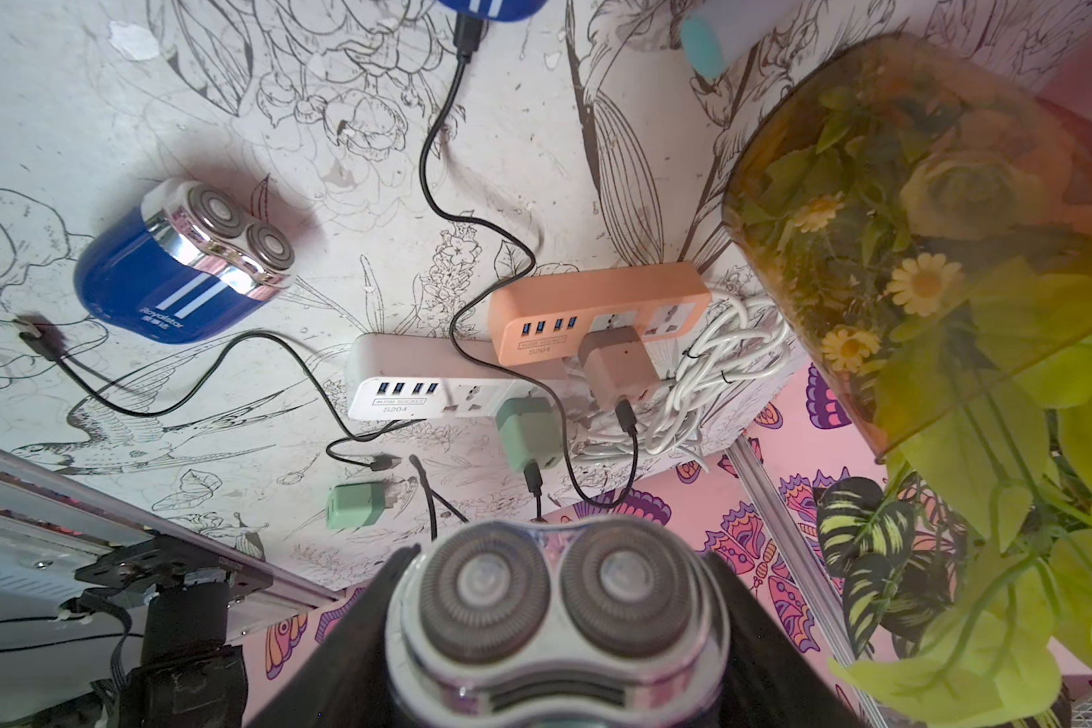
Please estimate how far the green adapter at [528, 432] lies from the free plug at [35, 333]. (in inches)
10.2
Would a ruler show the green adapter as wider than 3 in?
no
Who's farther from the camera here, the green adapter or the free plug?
green adapter
